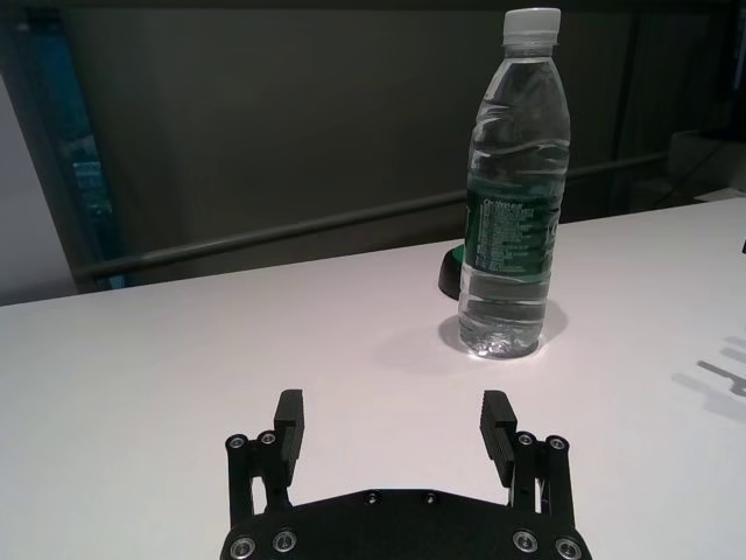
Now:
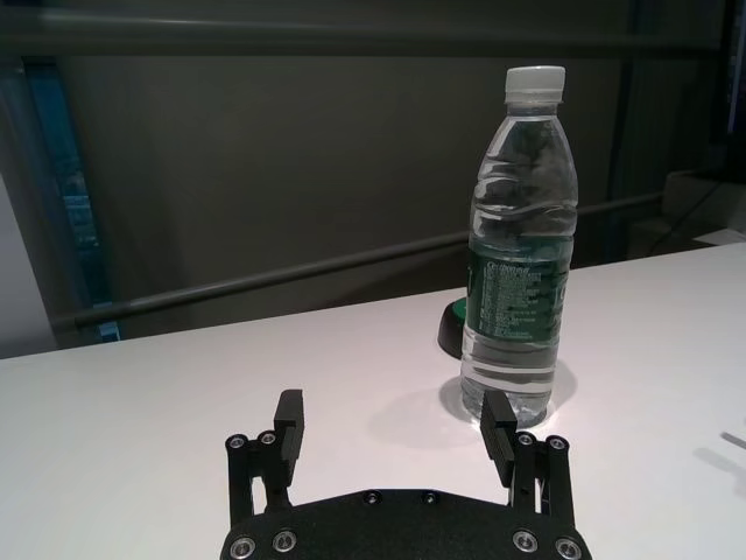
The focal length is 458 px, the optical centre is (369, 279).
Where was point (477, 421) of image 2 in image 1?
[473, 352]
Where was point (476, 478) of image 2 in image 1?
[470, 398]
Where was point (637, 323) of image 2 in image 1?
[629, 270]
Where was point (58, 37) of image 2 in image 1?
out of view
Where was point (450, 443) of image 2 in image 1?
[447, 370]
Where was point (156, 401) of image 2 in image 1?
[175, 338]
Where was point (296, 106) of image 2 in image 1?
[300, 64]
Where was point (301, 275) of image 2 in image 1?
[306, 233]
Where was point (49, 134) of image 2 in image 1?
[56, 92]
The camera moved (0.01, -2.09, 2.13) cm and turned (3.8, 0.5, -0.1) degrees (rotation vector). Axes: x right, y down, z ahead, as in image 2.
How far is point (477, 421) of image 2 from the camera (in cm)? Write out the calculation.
Same point in image 1: (473, 352)
Lens distortion: small
Without the rotation = (473, 352) rotated by (-3.8, -0.5, 0.1) degrees = (470, 384)
Disparity in y = 384 - 421 = -37 px
Pixels from centre = 384 - 279 = 105 px
Depth = (focal length · move down - pixels from centre · move ahead) / disparity = (458 · (-2.09) - 105 · 2.13) / (-37) = (-957.22 - 223.65) / (-37) = -1180.87 / (-37) = 31.9 cm
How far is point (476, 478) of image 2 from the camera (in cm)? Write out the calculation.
Same point in image 1: (470, 398)
Lens distortion: small
Without the rotation = (470, 398) rotated by (-3.8, -0.5, 0.1) degrees = (468, 431)
Disparity in y = 431 - 478 = -47 px
Pixels from centre = 431 - 279 = 152 px
Depth = (focal length · move down - pixels from centre · move ahead) / disparity = (458 · (-2.09) - 152 · 2.13) / (-47) = (-957.22 - 323.76) / (-47) = -1280.98 / (-47) = 27.3 cm
